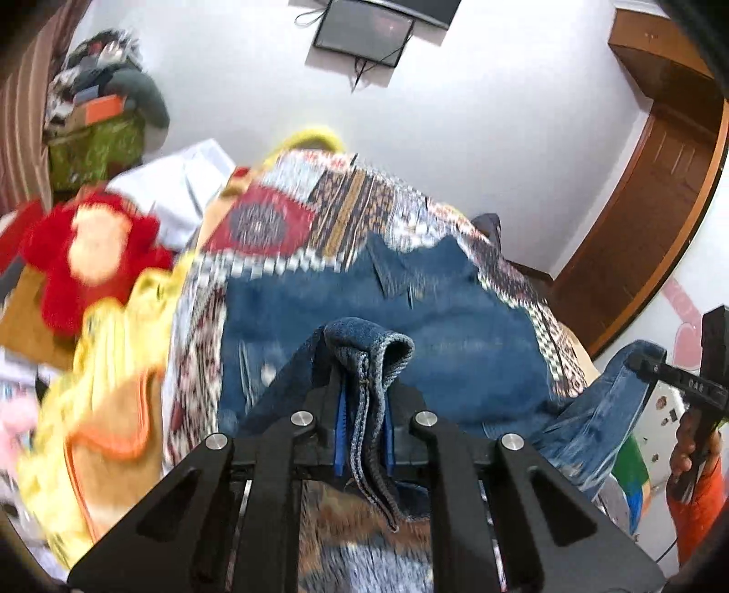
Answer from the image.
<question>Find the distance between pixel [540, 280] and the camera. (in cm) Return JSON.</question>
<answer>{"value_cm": 213.4}</answer>
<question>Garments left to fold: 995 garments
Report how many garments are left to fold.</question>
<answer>995 garments</answer>
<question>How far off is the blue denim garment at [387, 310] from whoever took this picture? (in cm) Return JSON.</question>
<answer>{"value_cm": 37.3}</answer>
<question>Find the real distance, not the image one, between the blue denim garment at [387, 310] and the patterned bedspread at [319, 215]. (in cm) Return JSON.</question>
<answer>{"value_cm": 29.1}</answer>
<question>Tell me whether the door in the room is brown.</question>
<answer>Yes, it is brown.</answer>
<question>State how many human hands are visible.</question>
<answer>There is one human hand visible.</answer>
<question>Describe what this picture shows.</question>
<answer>A gripper holds part of a blue denim garment above a bed with a patterned cover, while another gripper device held by a person in an orange sleeve grasps denim on the right.</answer>
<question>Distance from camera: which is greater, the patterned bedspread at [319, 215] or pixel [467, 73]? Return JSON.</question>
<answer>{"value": "pixel [467, 73]"}</answer>
